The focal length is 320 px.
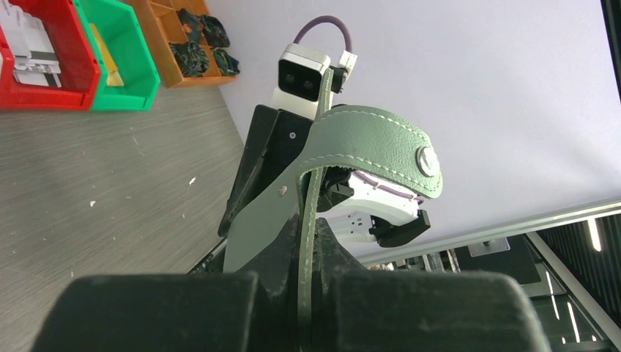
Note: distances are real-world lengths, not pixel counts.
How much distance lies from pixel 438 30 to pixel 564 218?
0.59 m

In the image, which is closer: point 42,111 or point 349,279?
point 349,279

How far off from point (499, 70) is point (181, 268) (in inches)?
33.58

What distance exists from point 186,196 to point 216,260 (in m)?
0.15

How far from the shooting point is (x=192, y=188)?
695 millimetres

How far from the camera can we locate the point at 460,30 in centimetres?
76.8

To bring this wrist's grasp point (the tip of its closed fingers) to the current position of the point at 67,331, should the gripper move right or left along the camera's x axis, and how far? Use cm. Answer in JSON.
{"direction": "left", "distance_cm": 2.1}

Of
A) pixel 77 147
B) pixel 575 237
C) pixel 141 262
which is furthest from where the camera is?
pixel 575 237

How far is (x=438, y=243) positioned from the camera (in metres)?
0.93

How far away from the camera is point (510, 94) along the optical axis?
78.2 centimetres

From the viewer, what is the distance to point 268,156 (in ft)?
0.96

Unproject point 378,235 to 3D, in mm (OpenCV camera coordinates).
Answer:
(132, 112, 613)

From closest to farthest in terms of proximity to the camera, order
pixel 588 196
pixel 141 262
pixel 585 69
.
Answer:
pixel 141 262
pixel 585 69
pixel 588 196

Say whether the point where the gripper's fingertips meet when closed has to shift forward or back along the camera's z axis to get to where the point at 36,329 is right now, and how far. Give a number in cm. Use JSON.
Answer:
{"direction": "forward", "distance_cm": 22.3}

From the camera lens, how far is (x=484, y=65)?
2.549 ft

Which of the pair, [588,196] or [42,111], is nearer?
[42,111]

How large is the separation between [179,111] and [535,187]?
92.2 cm

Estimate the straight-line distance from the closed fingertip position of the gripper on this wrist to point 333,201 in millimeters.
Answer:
296

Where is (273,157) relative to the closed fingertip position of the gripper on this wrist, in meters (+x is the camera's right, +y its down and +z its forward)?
(-0.032, -0.037, 0.146)

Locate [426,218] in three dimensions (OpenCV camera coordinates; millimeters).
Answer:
(209, 72, 566)

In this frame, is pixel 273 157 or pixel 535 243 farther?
pixel 535 243

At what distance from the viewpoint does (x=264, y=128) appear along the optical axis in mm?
282

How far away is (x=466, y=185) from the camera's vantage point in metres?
0.87

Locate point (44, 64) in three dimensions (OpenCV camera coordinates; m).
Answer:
(-0.381, -0.162, 0.448)

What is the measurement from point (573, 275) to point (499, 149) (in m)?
4.39

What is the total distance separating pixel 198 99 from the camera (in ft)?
2.67

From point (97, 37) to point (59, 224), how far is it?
0.34 metres
